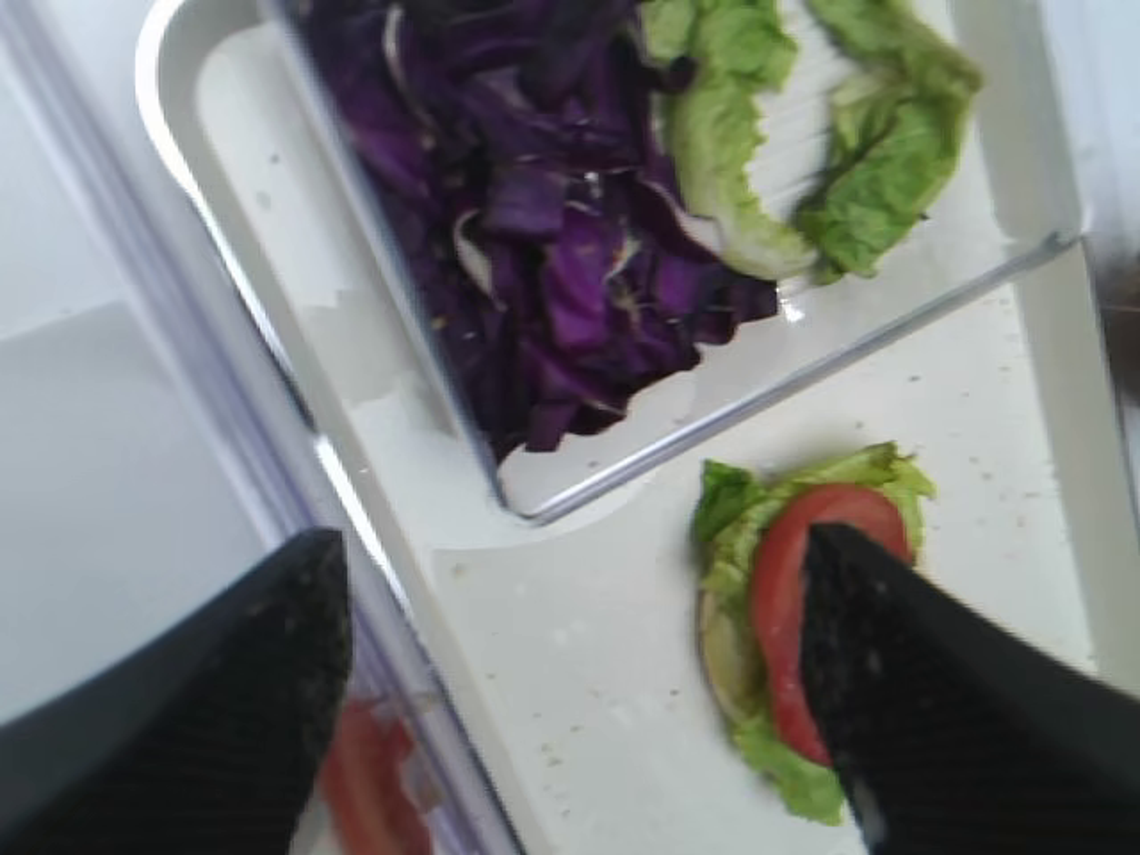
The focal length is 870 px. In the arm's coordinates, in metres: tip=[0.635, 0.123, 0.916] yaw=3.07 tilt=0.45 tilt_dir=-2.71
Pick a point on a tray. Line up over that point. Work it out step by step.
Tray: at (556, 627)
Where the gripper would land: (388, 421)
Error right in the image ~ 0.049 m
Error up in the image ~ -0.068 m
Image right, in the arm's axes = (cos(yaw), sin(yaw)) = (cos(3.07), sin(3.07)) = (-0.997, 0.072)
Image up, in the arm's axes = (-sin(yaw), cos(yaw)) = (-0.072, -0.997)
Move = error right * image right + error up * image up = 0.049 * (-0.997, 0.072) + (-0.068) * (-0.072, -0.997) = (-0.044, 0.071) m
Target = tip + move = (0.635, 0.123) + (-0.044, 0.071) = (0.591, 0.194) m
Length of the move = sqrt((-0.044)**2 + 0.071**2) = 0.084 m
Already lined up (within 0.02 m)? 0.084 >= 0.02, so no
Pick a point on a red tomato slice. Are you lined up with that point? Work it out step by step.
Red tomato slice: at (864, 508)
Where the gripper would land: (388, 421)
Error right in the image ~ 0.137 m
Error up in the image ~ -0.032 m
Image right, in the arm's axes = (cos(yaw), sin(yaw)) = (cos(3.07), sin(3.07)) = (-0.997, 0.072)
Image up, in the arm's axes = (-sin(yaw), cos(yaw)) = (-0.072, -0.997)
Move = error right * image right + error up * image up = 0.137 * (-0.997, 0.072) + (-0.032) * (-0.072, -0.997) = (-0.134, 0.042) m
Target = tip + move = (0.635, 0.123) + (-0.134, 0.042) = (0.501, 0.165) m
Length of the move = sqrt((-0.134)**2 + 0.042**2) = 0.140 m
Lined up (within 0.02 m)? 0.140 >= 0.02, so no
